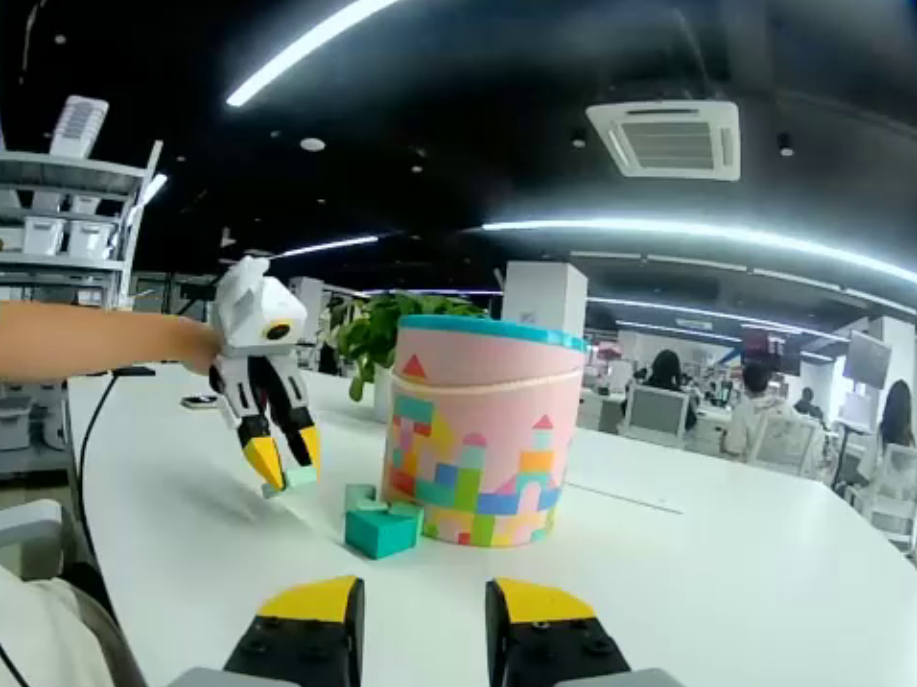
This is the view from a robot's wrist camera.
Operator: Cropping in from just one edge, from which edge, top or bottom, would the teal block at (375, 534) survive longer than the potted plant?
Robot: top
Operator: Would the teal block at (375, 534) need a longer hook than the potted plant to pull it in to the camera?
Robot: no
